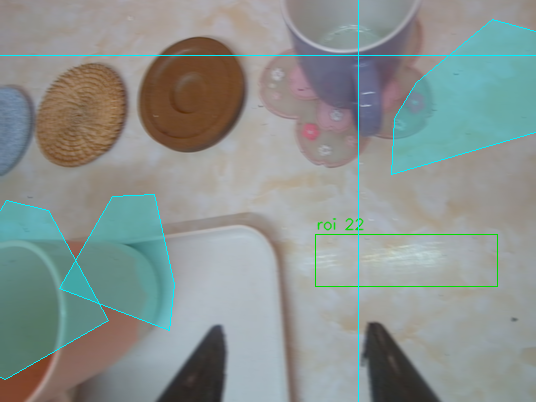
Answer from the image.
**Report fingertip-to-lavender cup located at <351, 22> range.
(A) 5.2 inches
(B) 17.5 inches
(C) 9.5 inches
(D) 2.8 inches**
(C) 9.5 inches

